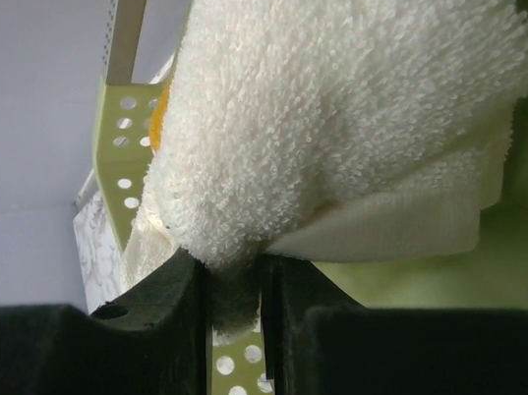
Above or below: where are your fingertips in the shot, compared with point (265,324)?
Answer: above
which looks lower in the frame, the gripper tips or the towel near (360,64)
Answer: the gripper tips
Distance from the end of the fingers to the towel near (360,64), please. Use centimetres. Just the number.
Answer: 8.1
